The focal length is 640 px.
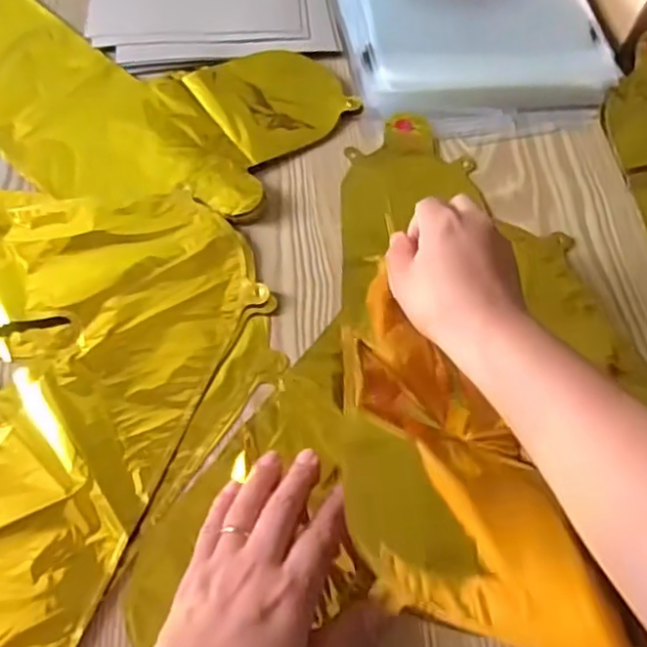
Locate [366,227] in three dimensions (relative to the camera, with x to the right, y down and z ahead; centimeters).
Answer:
(3.2, -7.1, 47.3)

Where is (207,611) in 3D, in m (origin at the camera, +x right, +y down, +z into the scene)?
(-0.056, 0.138, 0.311)

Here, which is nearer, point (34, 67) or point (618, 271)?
point (618, 271)

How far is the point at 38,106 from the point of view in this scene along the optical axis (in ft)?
1.741

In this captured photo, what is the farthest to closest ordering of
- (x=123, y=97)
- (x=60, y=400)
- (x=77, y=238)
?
1. (x=123, y=97)
2. (x=77, y=238)
3. (x=60, y=400)

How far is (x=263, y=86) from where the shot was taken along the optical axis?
544 mm

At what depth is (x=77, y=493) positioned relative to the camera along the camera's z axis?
0.375 metres

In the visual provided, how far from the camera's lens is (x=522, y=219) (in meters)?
0.502

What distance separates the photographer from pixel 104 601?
35.3 centimetres

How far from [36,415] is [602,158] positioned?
0.471m

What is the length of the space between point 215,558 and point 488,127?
404mm

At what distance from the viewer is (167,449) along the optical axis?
1.292ft

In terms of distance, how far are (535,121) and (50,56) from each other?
429 millimetres

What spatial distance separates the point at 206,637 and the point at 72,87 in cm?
45.3

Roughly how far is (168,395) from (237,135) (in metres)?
0.229

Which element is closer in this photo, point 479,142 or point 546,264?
point 546,264

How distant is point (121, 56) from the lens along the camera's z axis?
1.851 feet

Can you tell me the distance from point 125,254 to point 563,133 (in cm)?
37.5

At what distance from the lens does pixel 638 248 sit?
490 millimetres

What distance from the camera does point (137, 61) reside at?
564 millimetres

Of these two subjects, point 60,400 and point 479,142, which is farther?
point 479,142

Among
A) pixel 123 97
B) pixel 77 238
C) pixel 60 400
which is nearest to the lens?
pixel 60 400

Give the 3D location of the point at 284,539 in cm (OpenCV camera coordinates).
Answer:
(-2.0, 11.3, 33.8)
